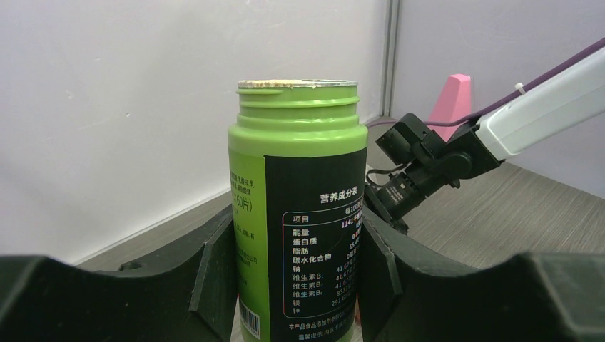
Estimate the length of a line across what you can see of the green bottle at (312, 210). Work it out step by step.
Real span ~ 4.4 cm
Endpoints: (233, 210), (360, 210)
Span in pixels = 360 - 233 = 127 px
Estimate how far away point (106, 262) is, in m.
0.58
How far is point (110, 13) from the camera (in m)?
0.48
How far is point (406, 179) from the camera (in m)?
0.47
